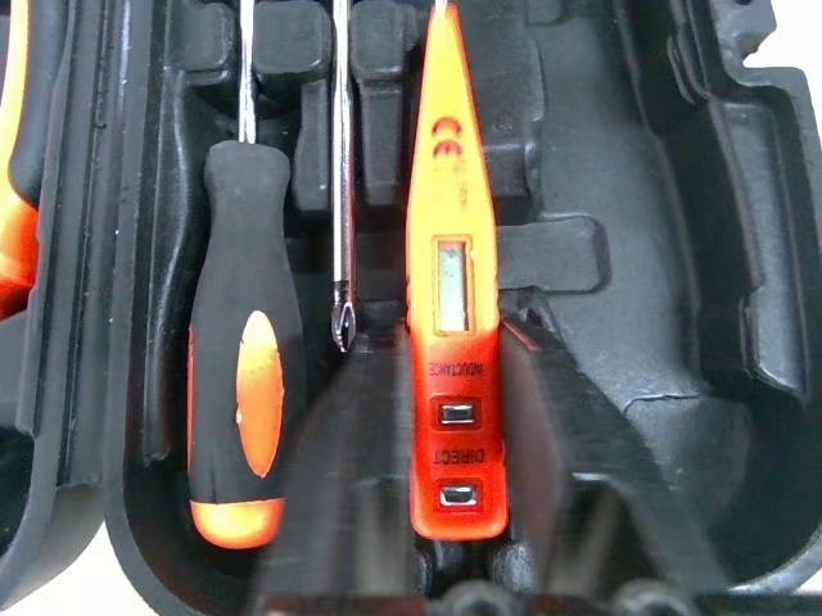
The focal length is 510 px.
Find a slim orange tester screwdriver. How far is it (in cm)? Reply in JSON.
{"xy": [450, 256], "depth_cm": 9.2}
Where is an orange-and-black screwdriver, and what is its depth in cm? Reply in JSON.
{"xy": [244, 422], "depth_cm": 9.2}
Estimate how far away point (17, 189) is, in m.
0.103
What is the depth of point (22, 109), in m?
0.106
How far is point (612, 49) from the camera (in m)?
0.128
